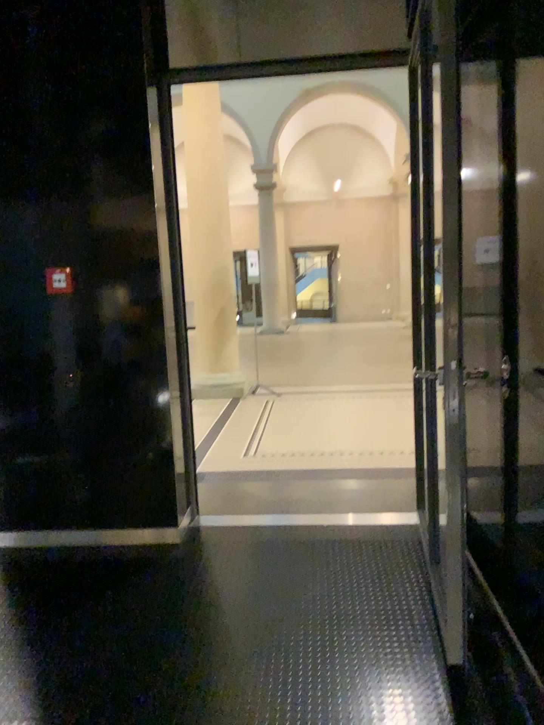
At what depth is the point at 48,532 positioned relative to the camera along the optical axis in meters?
3.36

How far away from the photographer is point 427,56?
8.32 ft

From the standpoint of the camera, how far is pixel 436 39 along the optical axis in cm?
250

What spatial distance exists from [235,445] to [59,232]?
7.90 ft

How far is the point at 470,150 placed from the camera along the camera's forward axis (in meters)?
2.67

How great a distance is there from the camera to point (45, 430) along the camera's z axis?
10.9ft

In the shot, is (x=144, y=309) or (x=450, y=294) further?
(x=144, y=309)

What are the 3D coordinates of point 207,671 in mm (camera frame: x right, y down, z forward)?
(-241, 1192, 2271)

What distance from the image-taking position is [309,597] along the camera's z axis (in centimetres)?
272

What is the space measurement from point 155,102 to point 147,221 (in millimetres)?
596

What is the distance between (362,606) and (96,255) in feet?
7.02

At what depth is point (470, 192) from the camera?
8.59 feet

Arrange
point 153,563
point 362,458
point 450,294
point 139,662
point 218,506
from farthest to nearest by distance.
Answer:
point 362,458 → point 218,506 → point 153,563 → point 139,662 → point 450,294

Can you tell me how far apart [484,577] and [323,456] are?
6.58 feet

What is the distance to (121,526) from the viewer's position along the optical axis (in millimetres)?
3350

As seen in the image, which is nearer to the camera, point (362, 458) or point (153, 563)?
point (153, 563)

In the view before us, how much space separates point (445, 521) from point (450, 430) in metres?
0.32

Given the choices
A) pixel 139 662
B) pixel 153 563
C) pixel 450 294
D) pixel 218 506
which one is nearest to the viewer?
pixel 450 294

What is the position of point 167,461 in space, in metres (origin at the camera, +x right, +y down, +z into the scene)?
(-0.56, 0.58, 3.27)

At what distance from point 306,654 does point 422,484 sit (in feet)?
4.20

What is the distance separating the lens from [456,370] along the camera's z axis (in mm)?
2018

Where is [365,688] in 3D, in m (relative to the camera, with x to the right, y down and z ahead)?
(0.34, 1.18, 2.14)
